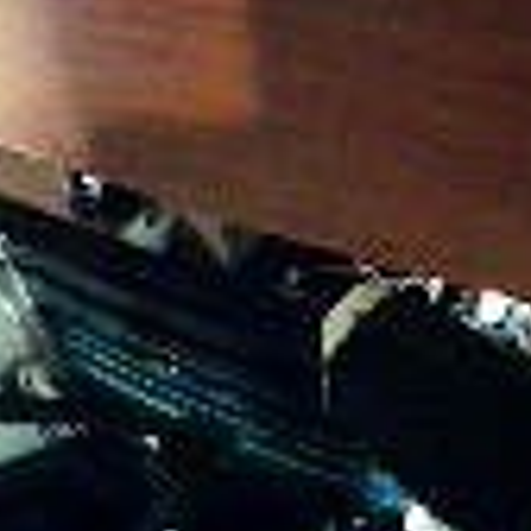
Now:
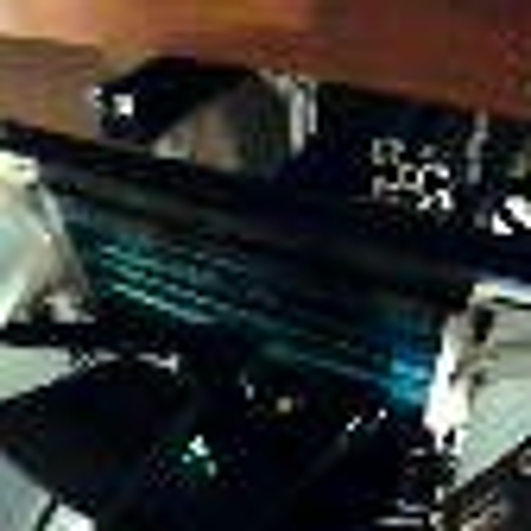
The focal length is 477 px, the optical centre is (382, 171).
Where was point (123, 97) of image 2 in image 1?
[91, 181]
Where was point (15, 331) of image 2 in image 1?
out of view
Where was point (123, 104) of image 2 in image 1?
[91, 187]
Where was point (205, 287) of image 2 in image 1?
[171, 381]
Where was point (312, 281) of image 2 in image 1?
[283, 390]
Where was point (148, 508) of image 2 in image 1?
out of view
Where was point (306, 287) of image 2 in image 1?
[277, 395]
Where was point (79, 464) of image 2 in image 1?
out of view
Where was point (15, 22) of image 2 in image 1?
out of view
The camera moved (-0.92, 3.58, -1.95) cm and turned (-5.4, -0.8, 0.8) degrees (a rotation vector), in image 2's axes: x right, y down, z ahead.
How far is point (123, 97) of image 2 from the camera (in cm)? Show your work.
Match in image 1: (91, 181)
Lens distortion: too large to triangulate
Depth by eye ≈ 33.6 cm
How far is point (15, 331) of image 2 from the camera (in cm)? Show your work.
Match in image 1: out of view, so can't triangulate
Depth by eye ≈ 37.1 cm
